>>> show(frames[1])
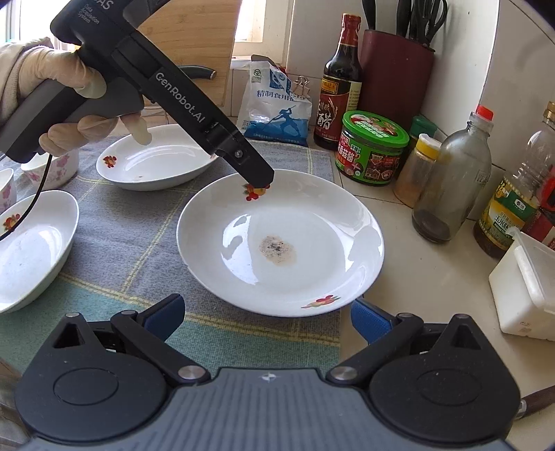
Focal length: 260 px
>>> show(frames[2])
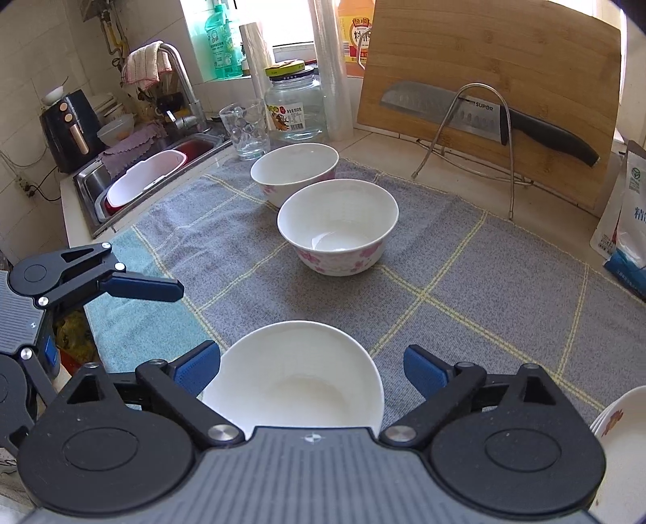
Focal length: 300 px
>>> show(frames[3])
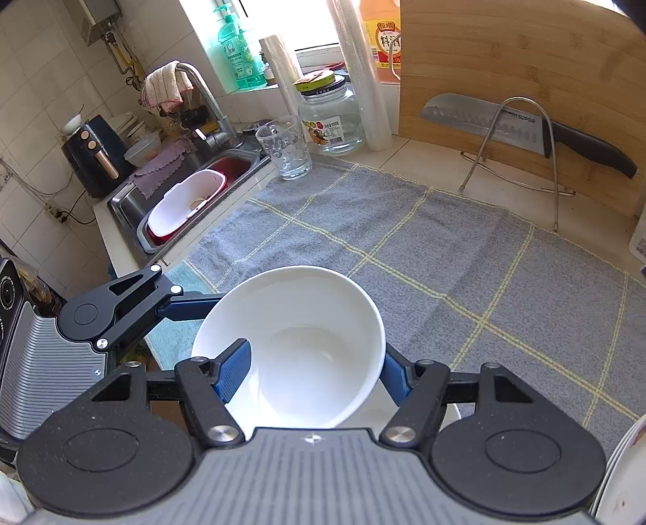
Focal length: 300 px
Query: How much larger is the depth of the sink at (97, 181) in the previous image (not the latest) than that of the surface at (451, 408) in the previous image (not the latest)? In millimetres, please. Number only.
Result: 744
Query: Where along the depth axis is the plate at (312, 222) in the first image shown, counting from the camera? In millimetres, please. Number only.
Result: 268
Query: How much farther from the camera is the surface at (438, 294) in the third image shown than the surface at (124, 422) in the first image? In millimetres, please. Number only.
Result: 254
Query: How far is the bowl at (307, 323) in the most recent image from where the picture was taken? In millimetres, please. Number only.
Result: 169
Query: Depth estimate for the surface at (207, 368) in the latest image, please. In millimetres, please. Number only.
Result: 100
